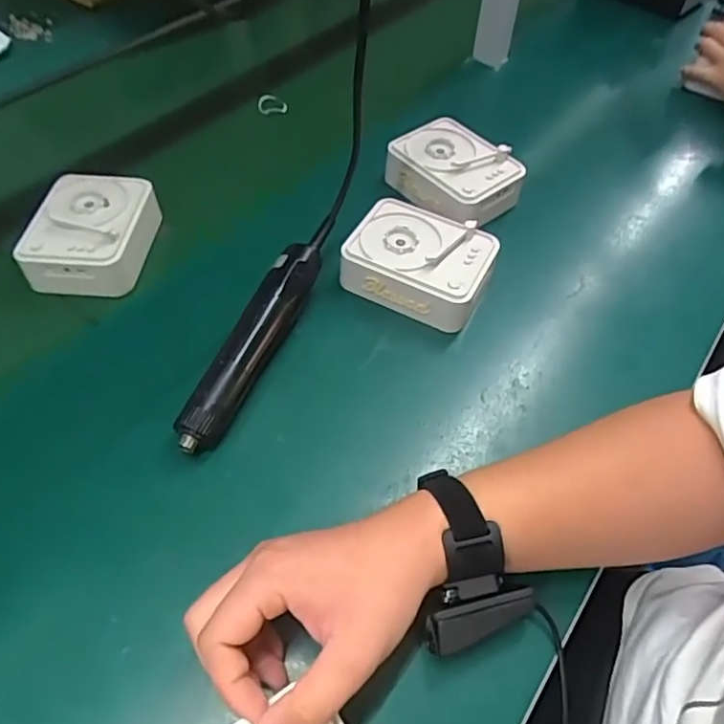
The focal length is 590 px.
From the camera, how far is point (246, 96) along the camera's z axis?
31.01 inches

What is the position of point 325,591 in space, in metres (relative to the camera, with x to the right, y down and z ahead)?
(-0.019, 0.123, 0.318)

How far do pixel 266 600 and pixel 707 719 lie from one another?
0.259 m

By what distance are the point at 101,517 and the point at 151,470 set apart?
4.6 cm

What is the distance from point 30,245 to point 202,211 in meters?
0.303

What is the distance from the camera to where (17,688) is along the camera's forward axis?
1.184ft

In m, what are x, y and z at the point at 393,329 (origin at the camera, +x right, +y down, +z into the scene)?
(0.029, -0.030, 0.541)

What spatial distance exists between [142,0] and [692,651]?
104.8cm

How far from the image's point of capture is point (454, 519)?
353 mm

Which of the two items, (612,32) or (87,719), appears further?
(612,32)

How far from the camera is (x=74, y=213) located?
1.875ft

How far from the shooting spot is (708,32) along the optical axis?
746mm

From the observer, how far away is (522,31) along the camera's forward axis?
2.683 feet

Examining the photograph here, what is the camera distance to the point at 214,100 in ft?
2.504

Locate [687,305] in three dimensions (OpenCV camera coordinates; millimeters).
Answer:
(324, -56, 588)

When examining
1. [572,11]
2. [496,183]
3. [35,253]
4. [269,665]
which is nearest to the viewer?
[269,665]

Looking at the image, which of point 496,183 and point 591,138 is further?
point 591,138

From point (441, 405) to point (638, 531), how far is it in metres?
0.178

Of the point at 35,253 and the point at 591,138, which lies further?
the point at 591,138

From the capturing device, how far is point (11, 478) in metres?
0.438

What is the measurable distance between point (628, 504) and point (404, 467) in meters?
0.164

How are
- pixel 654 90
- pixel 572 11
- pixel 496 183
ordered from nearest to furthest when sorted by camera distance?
pixel 496 183 < pixel 572 11 < pixel 654 90

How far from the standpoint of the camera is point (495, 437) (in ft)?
1.557
